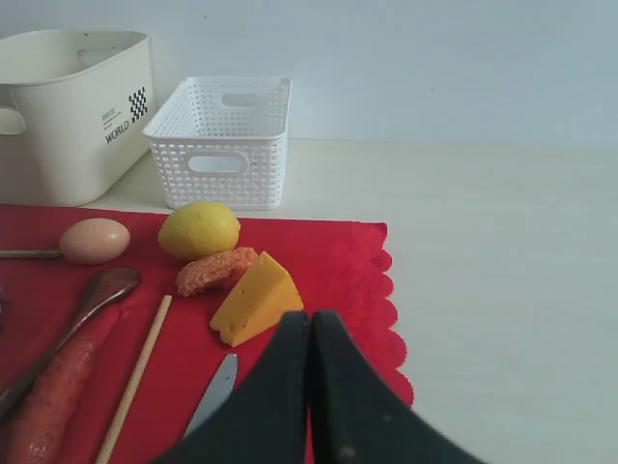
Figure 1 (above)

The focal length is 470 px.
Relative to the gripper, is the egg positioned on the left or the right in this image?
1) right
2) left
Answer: 2) left
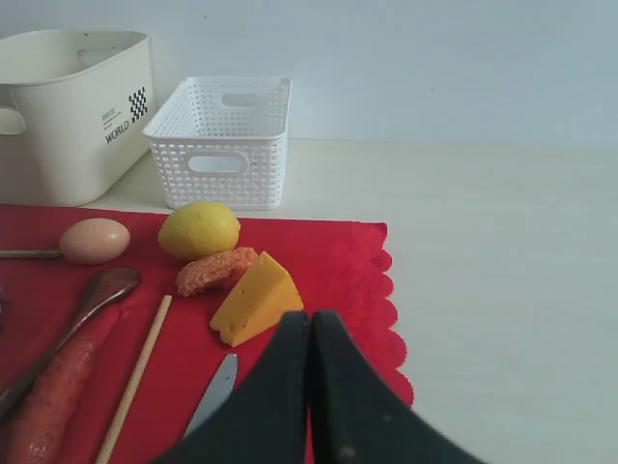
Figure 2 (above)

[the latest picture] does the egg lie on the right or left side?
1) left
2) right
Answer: 1) left
